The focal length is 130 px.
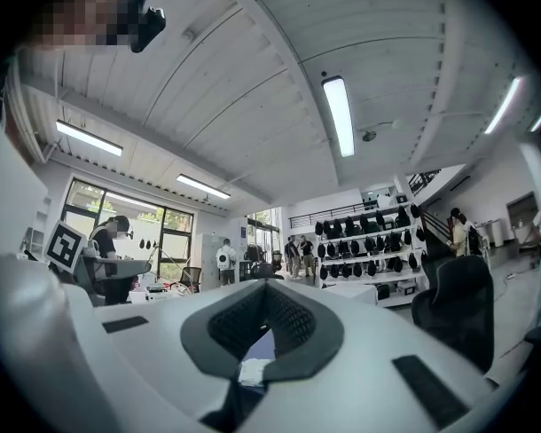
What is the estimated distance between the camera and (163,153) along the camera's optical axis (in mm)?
1652

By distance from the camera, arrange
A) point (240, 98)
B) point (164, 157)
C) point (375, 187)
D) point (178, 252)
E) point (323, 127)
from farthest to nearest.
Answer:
1. point (375, 187)
2. point (178, 252)
3. point (164, 157)
4. point (323, 127)
5. point (240, 98)

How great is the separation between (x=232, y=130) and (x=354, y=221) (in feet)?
8.914

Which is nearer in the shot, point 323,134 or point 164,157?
point 323,134

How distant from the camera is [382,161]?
2304mm

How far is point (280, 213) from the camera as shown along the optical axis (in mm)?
5664

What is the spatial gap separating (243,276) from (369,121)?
523.4cm

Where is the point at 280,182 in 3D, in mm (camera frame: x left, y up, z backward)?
(-243, 815, -3128)

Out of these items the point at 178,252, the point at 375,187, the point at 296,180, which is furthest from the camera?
the point at 375,187

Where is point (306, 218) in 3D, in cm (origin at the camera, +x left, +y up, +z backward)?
(-164.9, -10.2, -603.4)

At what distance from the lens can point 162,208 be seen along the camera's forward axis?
3.278 meters

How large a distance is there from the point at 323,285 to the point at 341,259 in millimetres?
588

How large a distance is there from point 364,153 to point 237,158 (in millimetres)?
2393

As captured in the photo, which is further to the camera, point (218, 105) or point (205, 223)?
point (205, 223)

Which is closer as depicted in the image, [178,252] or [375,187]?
[178,252]

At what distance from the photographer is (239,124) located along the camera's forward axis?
1585 millimetres

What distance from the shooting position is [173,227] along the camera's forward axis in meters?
3.487

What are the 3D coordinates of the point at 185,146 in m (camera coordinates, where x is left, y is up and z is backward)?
(1.376, 1.132, -1.820)

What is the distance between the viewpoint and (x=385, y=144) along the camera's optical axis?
1819 mm

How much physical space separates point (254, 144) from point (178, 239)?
11.483 ft

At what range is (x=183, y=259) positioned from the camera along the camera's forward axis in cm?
356.5

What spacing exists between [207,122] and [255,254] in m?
4.604

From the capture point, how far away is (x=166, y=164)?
213.2 cm
